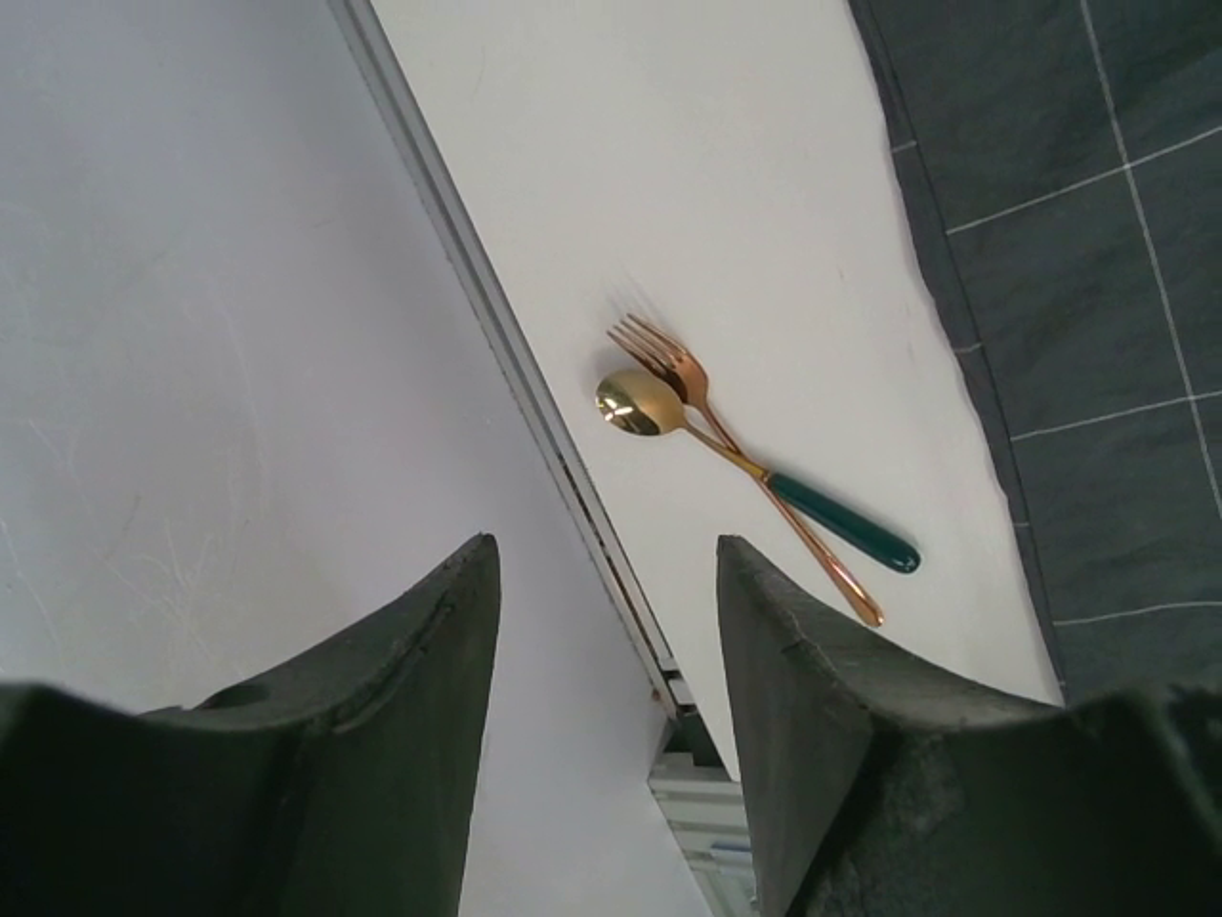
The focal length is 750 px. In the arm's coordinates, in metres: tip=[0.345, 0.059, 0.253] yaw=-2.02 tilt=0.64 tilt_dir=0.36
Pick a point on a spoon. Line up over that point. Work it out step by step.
Spoon: at (638, 402)
Where the gripper would land: (859, 297)
Error right in the picture ≈ -0.101 m
Error up in the picture ≈ -0.061 m
Picture right, in the arm's axes = (cos(yaw), sin(yaw)) = (cos(-2.02), sin(-2.02)) = (-0.434, -0.901)
Picture up, in the arm's axes = (-sin(yaw), cos(yaw)) = (0.901, -0.434)
Move = error right * picture right + error up * picture up = -0.101 * (-0.434, -0.901) + (-0.061) * (0.901, -0.434) = (-0.011, 0.117) m
Target = tip + move = (0.345, 0.059) + (-0.011, 0.117) = (0.334, 0.176) m
Distance to move = sqrt((-0.011)^2 + 0.117^2) = 0.118 m
Already lined up (within 0.02 m)? 0.118 >= 0.02, so no
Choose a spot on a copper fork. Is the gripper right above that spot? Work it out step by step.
Copper fork: at (638, 335)
Where the gripper would land: (859, 297)
Error right in the picture ≈ -0.110 m
Error up in the picture ≈ -0.031 m
Picture right, in the arm's axes = (cos(yaw), sin(yaw)) = (cos(-2.02), sin(-2.02)) = (-0.434, -0.901)
Picture up, in the arm's axes = (-sin(yaw), cos(yaw)) = (0.901, -0.434)
Move = error right * picture right + error up * picture up = -0.110 * (-0.434, -0.901) + (-0.031) * (0.901, -0.434) = (0.020, 0.113) m
Target = tip + move = (0.345, 0.059) + (0.020, 0.113) = (0.365, 0.172) m
Distance to move = sqrt(0.020^2 + 0.113^2) = 0.115 m
Lined up (within 0.02 m)? 0.115 >= 0.02, so no
